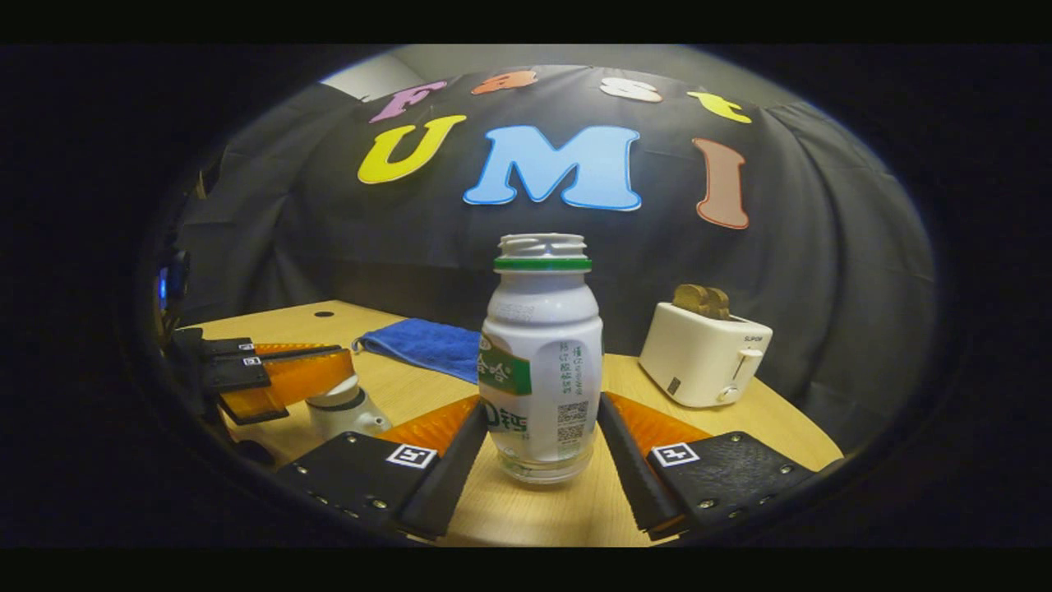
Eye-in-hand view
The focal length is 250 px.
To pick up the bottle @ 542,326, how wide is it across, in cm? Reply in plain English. The real width of the bottle @ 542,326 is roughly 5.5 centimetres.
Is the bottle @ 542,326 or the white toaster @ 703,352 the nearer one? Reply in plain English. Between the bottle @ 542,326 and the white toaster @ 703,352, the lens is nearest to the bottle.
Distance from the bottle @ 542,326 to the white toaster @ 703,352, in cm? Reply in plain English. The segment joining the white toaster @ 703,352 and the bottle @ 542,326 has a length of 27.8 centimetres.
